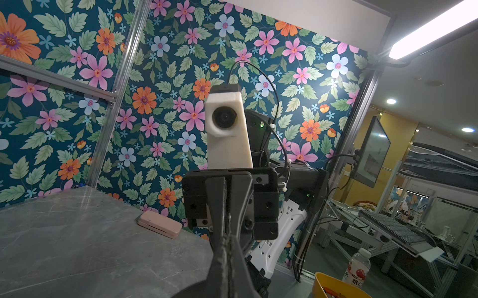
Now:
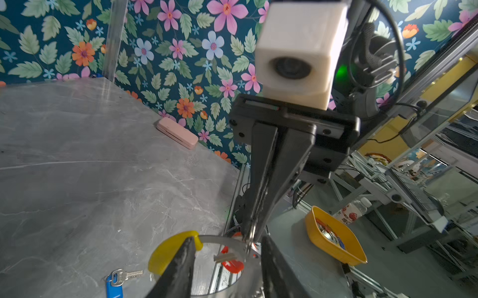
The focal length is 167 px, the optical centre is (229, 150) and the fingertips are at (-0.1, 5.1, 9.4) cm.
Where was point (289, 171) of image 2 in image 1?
[238, 214]
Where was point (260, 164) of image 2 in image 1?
[219, 219]
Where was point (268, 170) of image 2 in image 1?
[225, 222]
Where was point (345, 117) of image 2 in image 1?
[266, 167]
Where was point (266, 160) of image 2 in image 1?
[224, 216]
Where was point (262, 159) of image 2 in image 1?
[219, 216]
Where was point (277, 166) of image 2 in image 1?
[232, 218]
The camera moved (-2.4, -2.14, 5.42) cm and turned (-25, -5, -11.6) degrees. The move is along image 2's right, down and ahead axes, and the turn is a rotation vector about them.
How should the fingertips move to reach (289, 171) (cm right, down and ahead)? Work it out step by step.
Same point in image 1: (238, 214)
Lens distortion: small
Without the rotation = (238, 214) rotated by (25, 5, 11.6) degrees = (247, 141)
Shift in x = 247 − 289 = -42 px
Pixels from centre = 247 − 229 = 18 px
Depth = (focal length × move right − pixels from centre × move ahead) / shift = (167 × (-2.4) − 18 × 5.42) / (-42) = (-400.8 − 97.56) / (-42) = -498.36 / (-42) = 11.9 cm
Right of the camera = (x − centre x) × depth / focal length = (289 − 229) × 11.9 / 167 = 4.3 cm
Down from the camera = (y − centre y) × depth / focal length = (171 − 150) × 11.9 / 167 = 1.5 cm
From the fingertips = (right, down, depth) − fingertips = (4.3, 1.5, 11.9) − (-0.1, 5.1, 9.4) = (4.4, -3.6, 2.5) cm
Between the fingers? no
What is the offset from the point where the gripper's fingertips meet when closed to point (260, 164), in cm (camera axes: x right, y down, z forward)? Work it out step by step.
Same point in image 1: (219, 219)
Lens distortion: small
Without the rotation = (219, 219) rotated by (25, 5, 11.6) degrees = (228, 141)
Shift in x = 228 − 260 = -32 px
Pixels from centre = 228 − 229 = -1 px
Depth = (focal length × move right − pixels from centre × move ahead) / shift = (167 × (-2.4) − (-1) × 5.42) / (-32) = (-400.8 − (-5.42)) / (-32) = -395.38 / (-32) = 12.4 cm
Right of the camera = (x − centre x) × depth / focal length = (260 − 229) × 12.4 / 167 = 2.3 cm
Down from the camera = (y − centre y) × depth / focal length = (164 − 150) × 12.4 / 167 = 1.0 cm
From the fingertips = (right, down, depth) − fingertips = (2.3, 1.0, 12.4) − (-0.1, 5.1, 9.4) = (2.4, -4.1, 3.0) cm
Between the fingers? no
